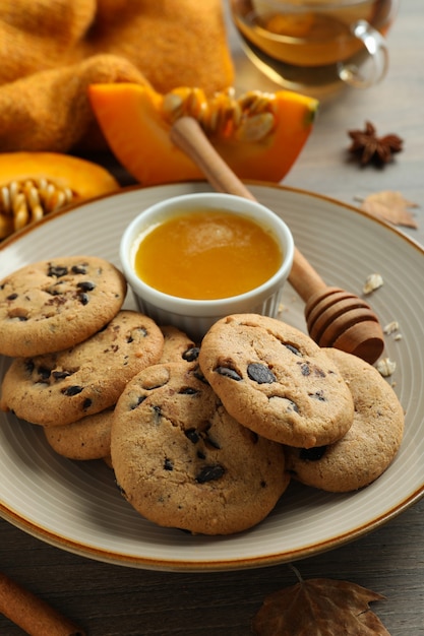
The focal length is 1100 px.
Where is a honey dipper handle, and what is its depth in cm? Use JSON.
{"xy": [234, 186], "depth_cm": 49.8}
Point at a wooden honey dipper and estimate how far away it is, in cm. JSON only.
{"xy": [319, 298], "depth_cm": 45.0}
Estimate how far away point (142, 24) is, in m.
0.579
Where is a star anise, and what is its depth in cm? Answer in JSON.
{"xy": [373, 145], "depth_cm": 57.6}
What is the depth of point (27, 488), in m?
0.406
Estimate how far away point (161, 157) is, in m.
0.537
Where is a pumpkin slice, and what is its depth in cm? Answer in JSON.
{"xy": [223, 120], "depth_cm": 53.0}
